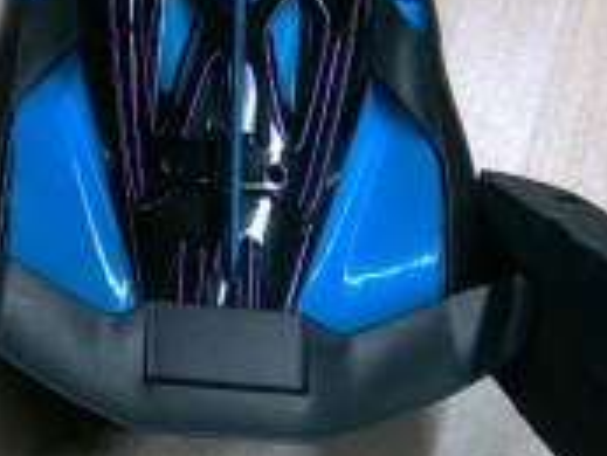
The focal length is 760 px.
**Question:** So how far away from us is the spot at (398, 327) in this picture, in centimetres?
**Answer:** 7.7

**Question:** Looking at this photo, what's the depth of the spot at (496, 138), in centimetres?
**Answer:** 13.9

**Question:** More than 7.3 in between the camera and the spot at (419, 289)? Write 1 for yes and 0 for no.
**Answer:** 0

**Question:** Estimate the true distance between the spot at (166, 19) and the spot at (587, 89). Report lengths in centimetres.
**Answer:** 9.2

